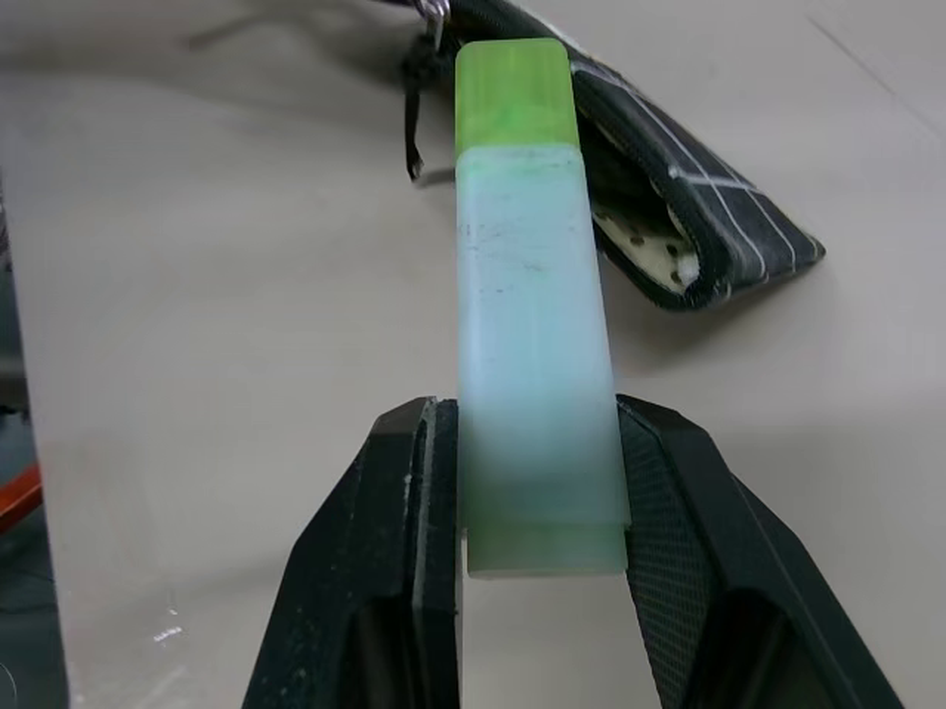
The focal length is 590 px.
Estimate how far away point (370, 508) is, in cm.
6.5
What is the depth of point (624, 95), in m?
0.159
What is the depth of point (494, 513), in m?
0.080
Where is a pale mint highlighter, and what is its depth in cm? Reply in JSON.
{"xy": [543, 488], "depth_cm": 8.1}
